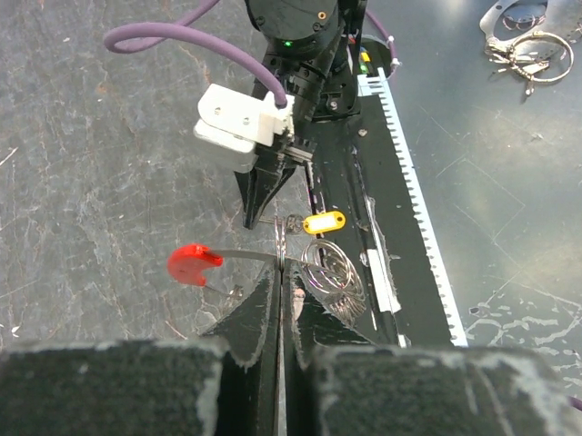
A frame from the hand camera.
The key @ (x=323, y=222): more than 64 centimeters from the lens or not? (yes/no)
Answer:
No.
What's the camera's distance to the spot at pixel (x=562, y=156)? No need to be exact.
Answer:
Approximately 49 centimeters.
Of the spot at pixel (x=102, y=149) and the spot at pixel (x=436, y=18), which has the smaller depth?
Answer:
The spot at pixel (x=102, y=149).
Range to the spot at pixel (x=364, y=322)? No need to be exact.
Answer:
Approximately 41 centimeters.
Based on this photo, what's the distance between the spot at pixel (x=436, y=18) and the key @ (x=323, y=222)? No need to be exact.
Answer:
Approximately 39 centimeters.
Distance to the spot at pixel (x=506, y=62) exceeds distance to the spot at pixel (x=397, y=328) by how much? No need to be exact.
Answer:
Approximately 15 centimeters.
Looking at this photo, what's the depth of the spot at pixel (x=480, y=32)? No need to be exact.
Answer:
Approximately 58 centimeters.
